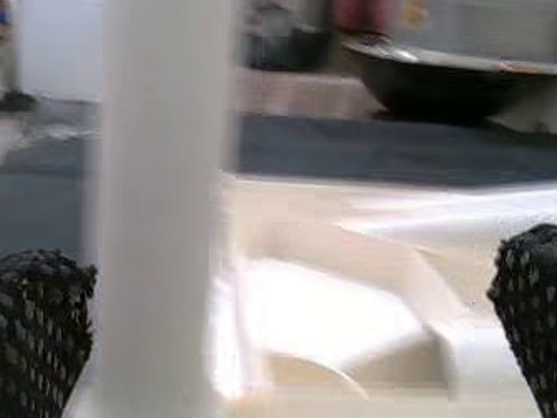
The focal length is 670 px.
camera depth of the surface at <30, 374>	8cm
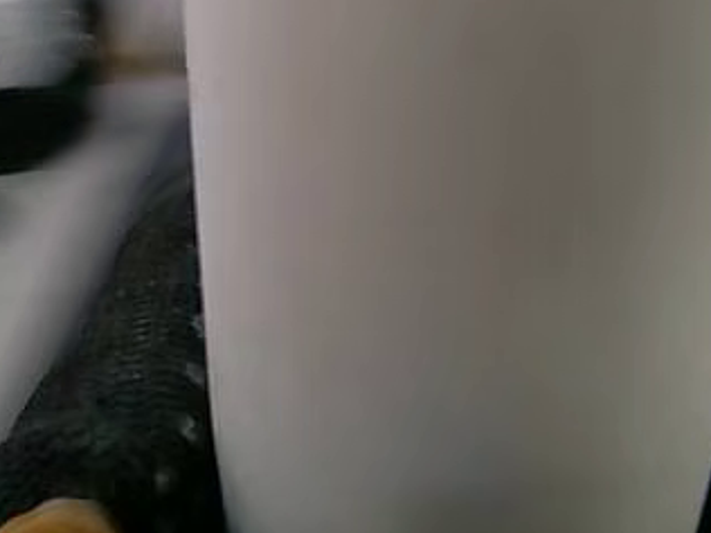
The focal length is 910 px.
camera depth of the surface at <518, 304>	6cm
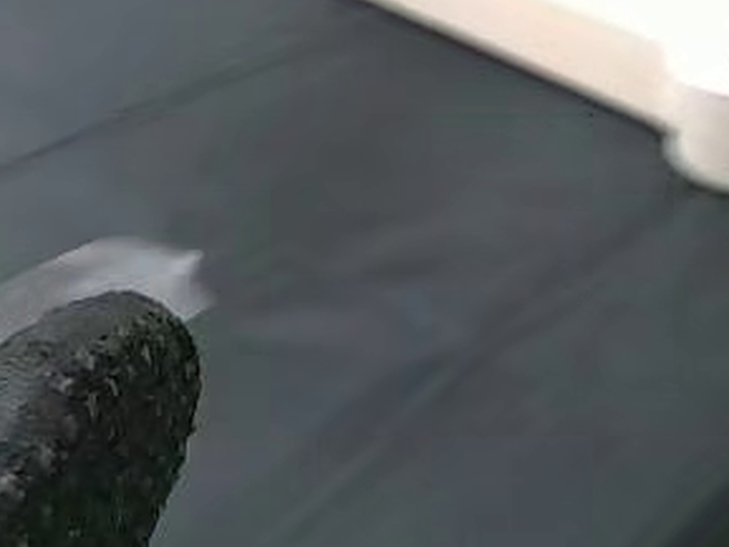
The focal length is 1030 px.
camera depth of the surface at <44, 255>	31cm
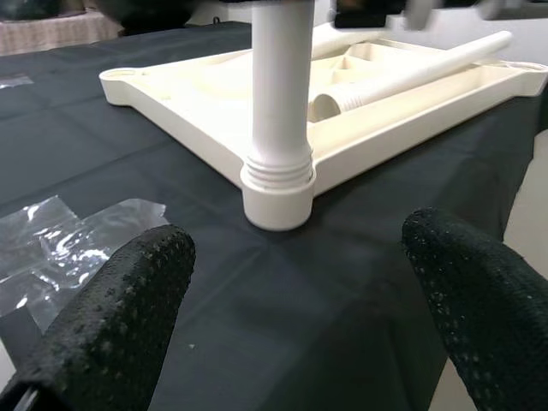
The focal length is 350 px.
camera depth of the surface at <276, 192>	23cm
